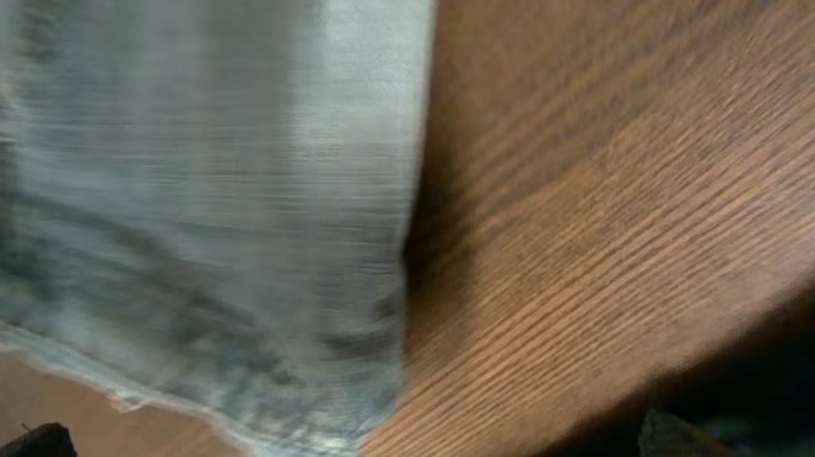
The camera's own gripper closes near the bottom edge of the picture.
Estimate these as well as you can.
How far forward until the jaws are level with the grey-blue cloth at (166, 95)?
10.3 centimeters.

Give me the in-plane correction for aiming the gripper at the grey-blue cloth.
5.3 centimeters left, 4.5 centimeters up.

